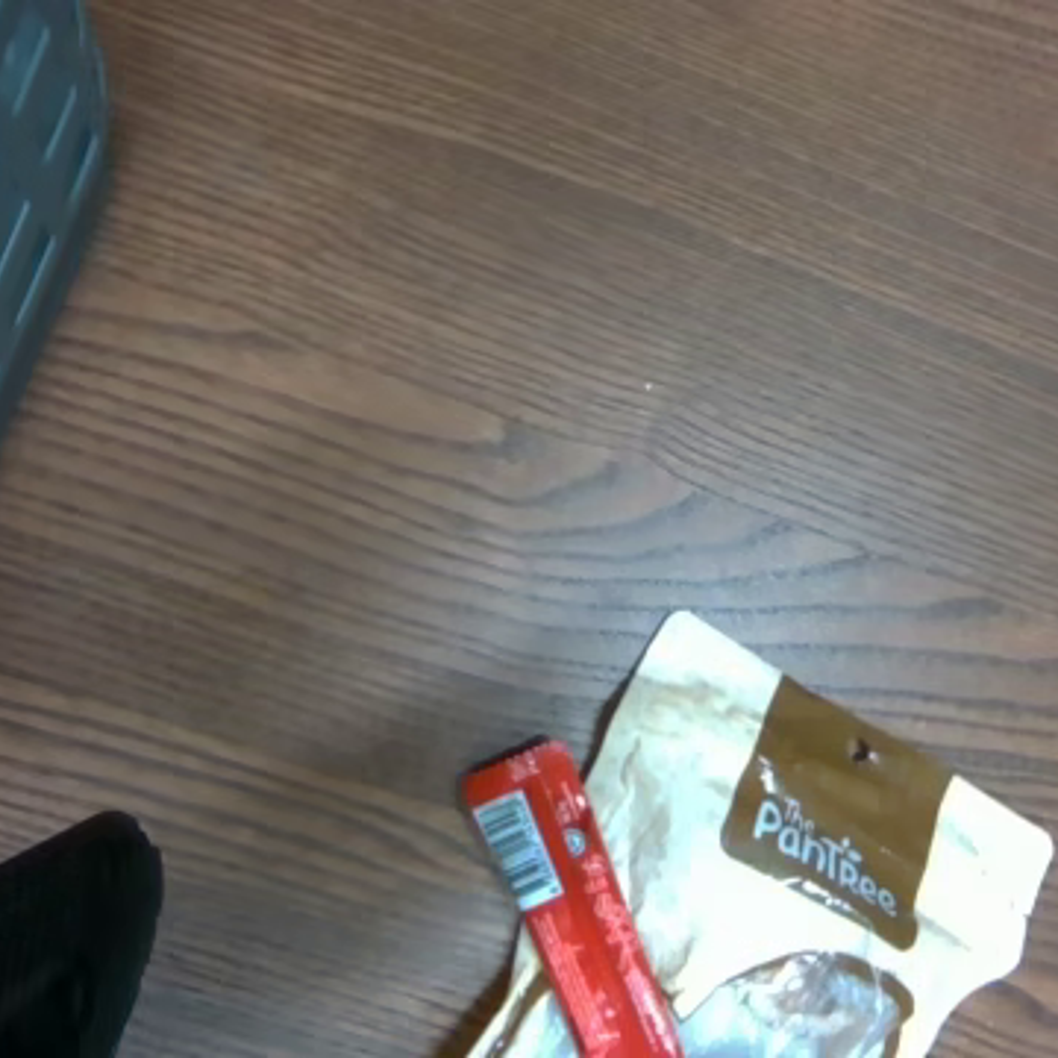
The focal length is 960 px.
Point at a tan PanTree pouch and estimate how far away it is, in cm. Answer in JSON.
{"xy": [830, 871], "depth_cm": 28.9}
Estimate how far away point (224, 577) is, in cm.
28.7
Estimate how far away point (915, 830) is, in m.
0.309
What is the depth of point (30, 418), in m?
0.281
